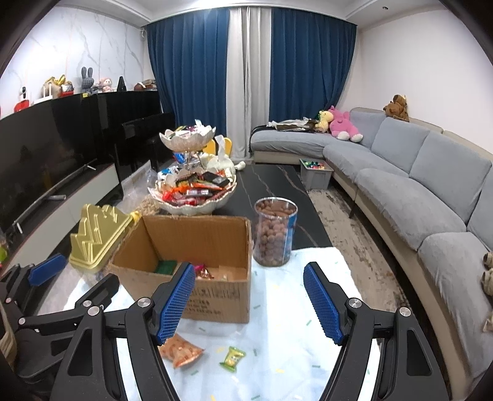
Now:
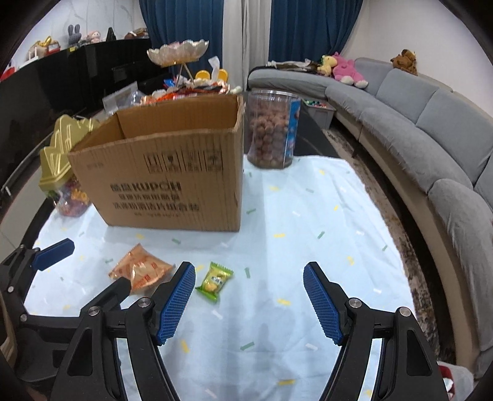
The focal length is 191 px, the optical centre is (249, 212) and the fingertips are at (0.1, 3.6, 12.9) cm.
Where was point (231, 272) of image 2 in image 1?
[244, 353]
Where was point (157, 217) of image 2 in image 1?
[188, 313]
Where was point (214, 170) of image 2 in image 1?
[234, 298]
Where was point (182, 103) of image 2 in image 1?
[200, 222]
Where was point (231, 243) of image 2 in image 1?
[243, 331]
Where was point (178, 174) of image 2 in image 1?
[208, 297]
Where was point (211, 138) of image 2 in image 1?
[232, 284]
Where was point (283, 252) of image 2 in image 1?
[281, 337]
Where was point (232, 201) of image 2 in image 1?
[244, 310]
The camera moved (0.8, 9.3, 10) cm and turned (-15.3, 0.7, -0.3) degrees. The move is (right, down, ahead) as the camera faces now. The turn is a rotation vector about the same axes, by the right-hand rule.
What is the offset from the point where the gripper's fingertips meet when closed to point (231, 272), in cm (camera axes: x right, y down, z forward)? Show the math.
Match in image 1: (244, 353)
Lens distortion: too large to triangulate
Depth ≈ 21.3 cm
Right of the camera ≈ -2.1 cm
Down from the camera ≈ 7.0 cm
From the fingertips = (right, down, depth) - fingertips = (-2.1, 7.0, 21.3) - (0.1, 3.6, 12.9) = (-2.2, 3.4, 8.4) cm
Between the fingers? no
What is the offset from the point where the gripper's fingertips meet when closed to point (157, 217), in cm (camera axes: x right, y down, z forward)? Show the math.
Match in image 1: (188, 313)
Lens distortion: too large to triangulate
Depth ≈ 23.8 cm
Right of the camera ≈ -12.5 cm
Down from the camera ≈ 0.6 cm
From the fingertips = (right, down, depth) - fingertips = (-12.5, 0.6, 23.8) - (0.1, 3.6, 12.9) = (-12.6, -3.0, 10.9) cm
Between the fingers? no
